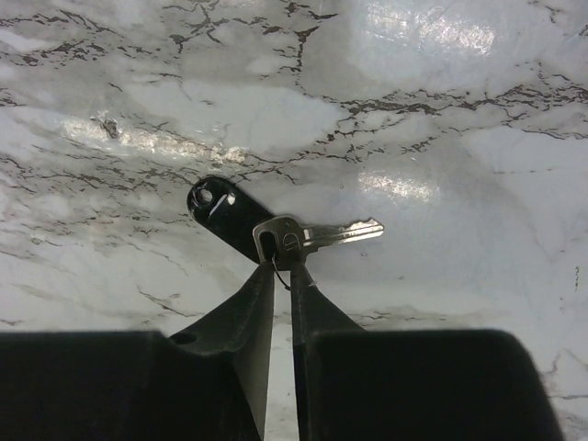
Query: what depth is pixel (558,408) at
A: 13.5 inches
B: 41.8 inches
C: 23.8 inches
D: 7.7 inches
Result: D
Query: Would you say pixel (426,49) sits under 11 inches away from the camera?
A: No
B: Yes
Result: B
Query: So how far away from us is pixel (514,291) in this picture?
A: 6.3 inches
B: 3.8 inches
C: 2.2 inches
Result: A
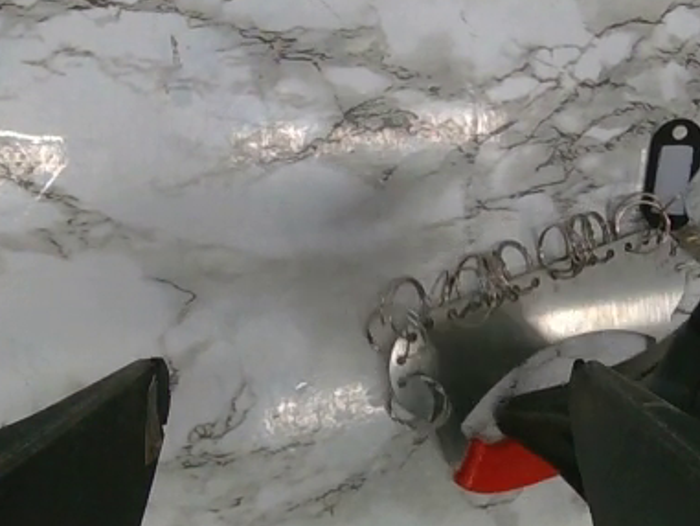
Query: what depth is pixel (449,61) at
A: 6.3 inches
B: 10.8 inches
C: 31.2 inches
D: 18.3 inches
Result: B
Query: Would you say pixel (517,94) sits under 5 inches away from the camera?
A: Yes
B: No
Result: B
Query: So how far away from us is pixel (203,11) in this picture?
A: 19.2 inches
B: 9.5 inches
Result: B
